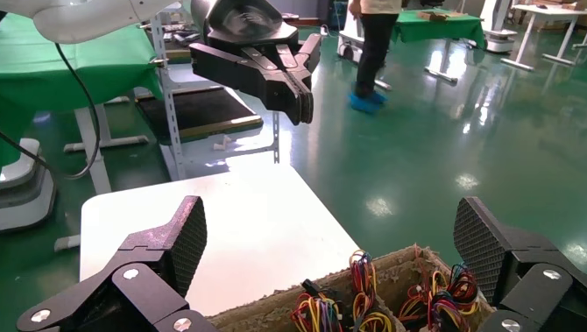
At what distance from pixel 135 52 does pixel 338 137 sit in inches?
64.57

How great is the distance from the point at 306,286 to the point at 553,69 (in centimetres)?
525.3

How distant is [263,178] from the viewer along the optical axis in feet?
3.693

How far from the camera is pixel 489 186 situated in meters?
2.332

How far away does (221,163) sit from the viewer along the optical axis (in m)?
1.770

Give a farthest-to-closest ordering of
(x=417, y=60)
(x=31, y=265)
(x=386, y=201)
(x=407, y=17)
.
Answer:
1. (x=417, y=60)
2. (x=407, y=17)
3. (x=386, y=201)
4. (x=31, y=265)

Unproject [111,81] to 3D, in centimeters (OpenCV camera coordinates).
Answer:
(-63.5, -29.6, 136.5)

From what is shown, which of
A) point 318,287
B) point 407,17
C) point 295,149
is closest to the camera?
point 318,287

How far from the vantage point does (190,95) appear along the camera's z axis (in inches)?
89.48

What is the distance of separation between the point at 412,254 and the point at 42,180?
1962 millimetres

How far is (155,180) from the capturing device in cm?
222.7

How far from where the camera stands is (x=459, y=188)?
7.494ft

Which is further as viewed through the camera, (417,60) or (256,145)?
(417,60)

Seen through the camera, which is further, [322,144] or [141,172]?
[322,144]

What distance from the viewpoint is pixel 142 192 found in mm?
1044

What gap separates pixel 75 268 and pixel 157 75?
91.1 centimetres

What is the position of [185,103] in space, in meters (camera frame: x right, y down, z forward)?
(-0.595, -0.341, 2.143)

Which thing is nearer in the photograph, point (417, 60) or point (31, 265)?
point (31, 265)

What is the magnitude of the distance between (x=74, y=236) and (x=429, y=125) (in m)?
2.535

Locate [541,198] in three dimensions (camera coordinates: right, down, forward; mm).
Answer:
(1504, 197, 2246)

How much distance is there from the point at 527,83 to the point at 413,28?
64.49 inches

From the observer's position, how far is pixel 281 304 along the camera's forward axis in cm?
40.8

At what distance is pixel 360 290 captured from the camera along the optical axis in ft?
1.314
